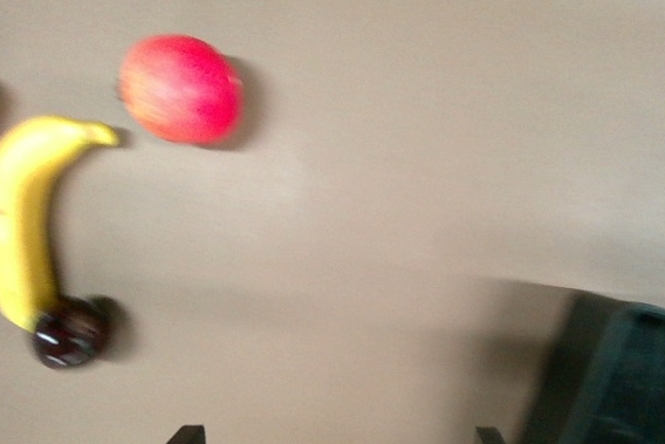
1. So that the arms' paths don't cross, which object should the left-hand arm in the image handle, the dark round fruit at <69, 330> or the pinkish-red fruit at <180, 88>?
The dark round fruit
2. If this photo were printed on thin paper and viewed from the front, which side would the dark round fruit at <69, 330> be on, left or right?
Left
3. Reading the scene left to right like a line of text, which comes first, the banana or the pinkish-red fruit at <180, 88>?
The banana
